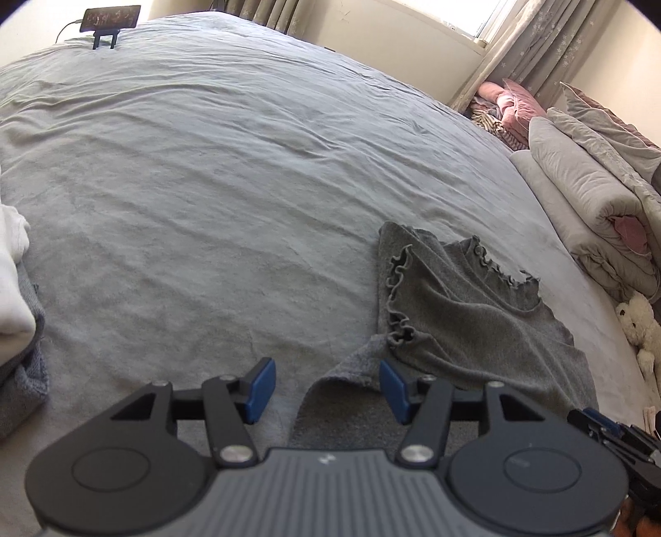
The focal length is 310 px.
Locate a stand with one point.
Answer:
[105,32]

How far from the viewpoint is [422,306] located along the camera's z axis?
0.734 feet

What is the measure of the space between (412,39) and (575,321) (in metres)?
2.191

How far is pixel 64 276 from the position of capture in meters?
0.139

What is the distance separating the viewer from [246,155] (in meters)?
0.282

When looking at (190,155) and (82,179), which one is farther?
(190,155)

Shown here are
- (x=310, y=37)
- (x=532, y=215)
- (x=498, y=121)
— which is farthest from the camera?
(x=310, y=37)

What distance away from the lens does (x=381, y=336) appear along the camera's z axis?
0.194 meters

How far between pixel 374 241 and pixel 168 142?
22.6 cm

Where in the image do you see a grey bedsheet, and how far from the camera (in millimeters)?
(214, 172), 248 millimeters

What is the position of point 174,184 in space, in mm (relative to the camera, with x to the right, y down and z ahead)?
(-125, -88, 223)

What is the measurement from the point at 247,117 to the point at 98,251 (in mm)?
268

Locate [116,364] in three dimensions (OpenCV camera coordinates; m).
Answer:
(-0.109, 0.038, 0.130)

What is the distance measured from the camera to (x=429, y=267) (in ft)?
0.848

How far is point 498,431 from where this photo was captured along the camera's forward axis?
63mm

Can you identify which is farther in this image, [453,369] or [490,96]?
[490,96]

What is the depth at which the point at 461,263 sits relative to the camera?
0.303m

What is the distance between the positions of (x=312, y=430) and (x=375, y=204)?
23.8cm

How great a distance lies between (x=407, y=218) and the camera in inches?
12.93
